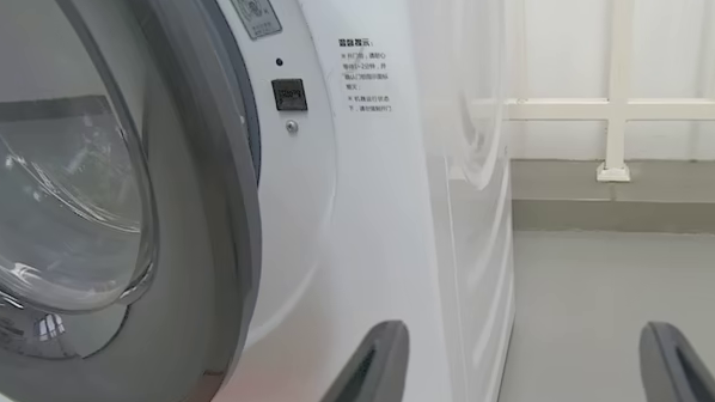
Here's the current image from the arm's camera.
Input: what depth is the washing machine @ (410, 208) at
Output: about 446 mm
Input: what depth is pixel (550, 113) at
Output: about 1318 mm
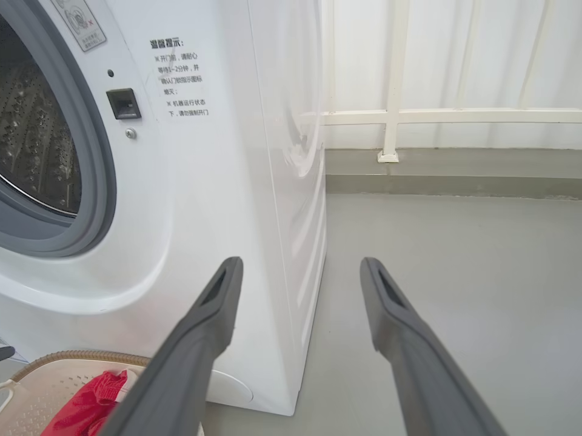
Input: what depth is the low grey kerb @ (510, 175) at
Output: about 978 mm
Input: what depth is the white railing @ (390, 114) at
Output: about 1076 mm
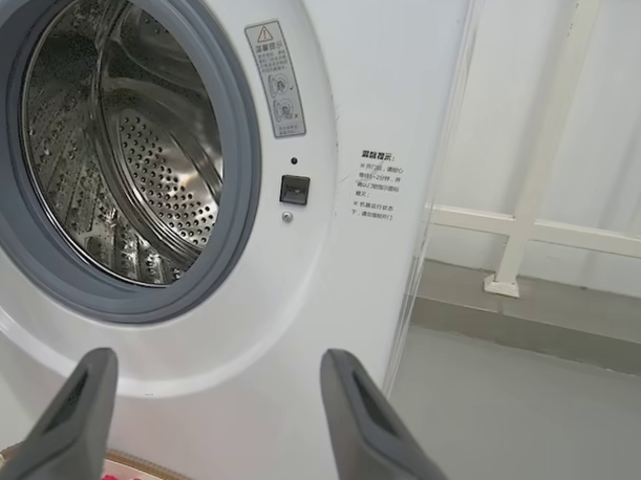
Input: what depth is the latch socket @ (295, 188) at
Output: about 436 mm
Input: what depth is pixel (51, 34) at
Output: about 549 mm
